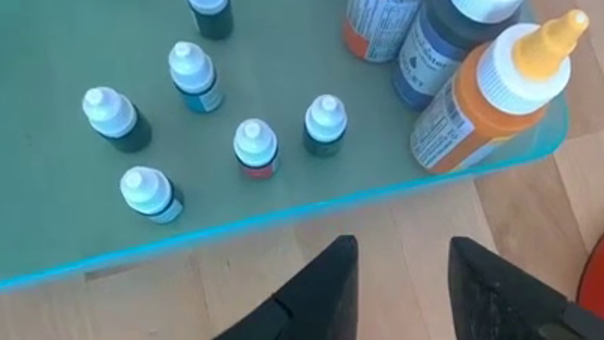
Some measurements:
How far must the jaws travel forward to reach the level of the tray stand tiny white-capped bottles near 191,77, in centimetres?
About 10.7 centimetres.
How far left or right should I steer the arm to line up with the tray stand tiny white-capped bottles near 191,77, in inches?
3.1 inches to the left.
